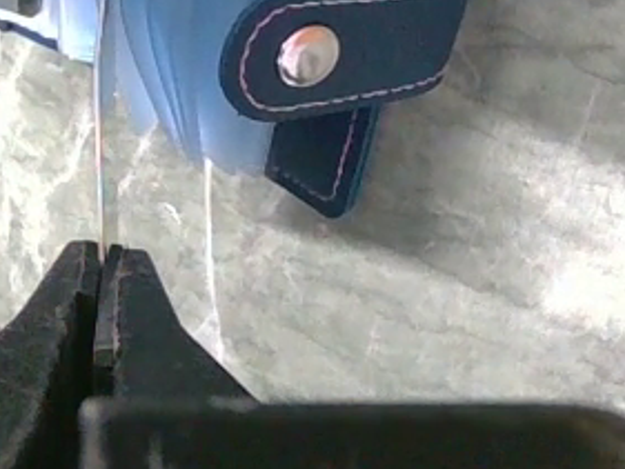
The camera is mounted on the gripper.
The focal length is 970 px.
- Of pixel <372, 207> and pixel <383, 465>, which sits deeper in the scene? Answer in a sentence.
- Between pixel <372, 207> and pixel <383, 465>, the more distant from the lens is pixel <372, 207>.
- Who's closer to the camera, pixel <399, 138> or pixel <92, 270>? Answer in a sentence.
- Between pixel <92, 270> and pixel <399, 138>, the nearer to the camera turns out to be pixel <92, 270>.
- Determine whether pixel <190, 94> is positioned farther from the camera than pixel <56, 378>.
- Yes
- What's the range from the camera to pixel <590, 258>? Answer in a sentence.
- Measured from the camera, pixel <590, 258> is 6.7 inches away.
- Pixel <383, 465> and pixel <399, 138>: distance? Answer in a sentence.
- A straight line from pixel <383, 465> to pixel <399, 138> would be 6.0 inches long.
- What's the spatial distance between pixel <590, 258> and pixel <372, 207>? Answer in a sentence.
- From pixel <590, 258> to pixel <372, 207> it is 1.7 inches.
